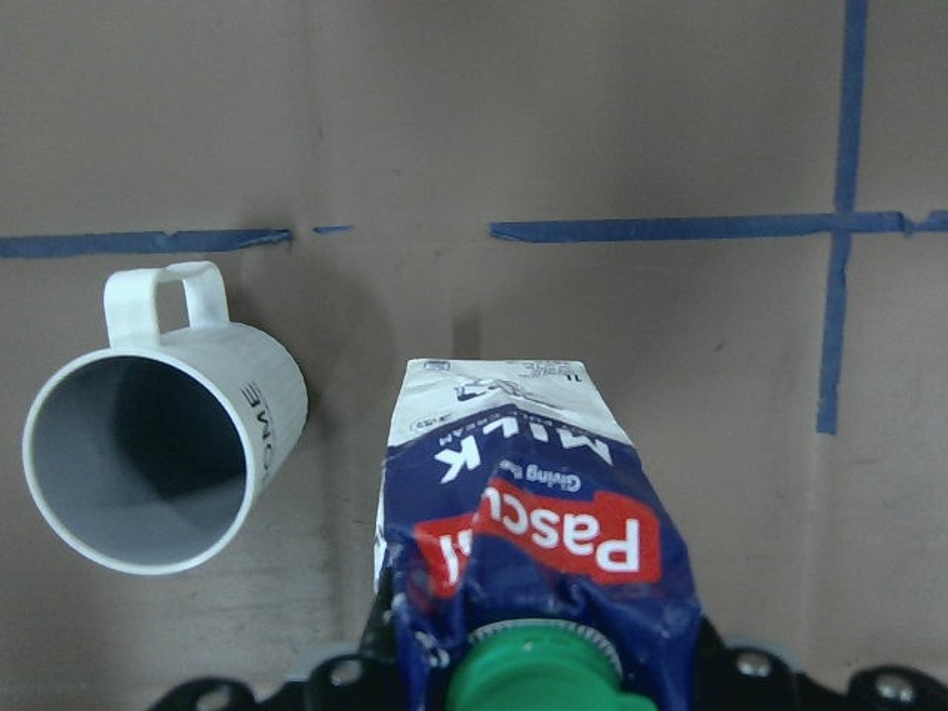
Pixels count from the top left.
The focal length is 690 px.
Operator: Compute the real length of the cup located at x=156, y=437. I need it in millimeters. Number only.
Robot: 115
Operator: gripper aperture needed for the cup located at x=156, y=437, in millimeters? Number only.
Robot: 78
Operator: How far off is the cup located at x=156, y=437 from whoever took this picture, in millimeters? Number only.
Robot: 315
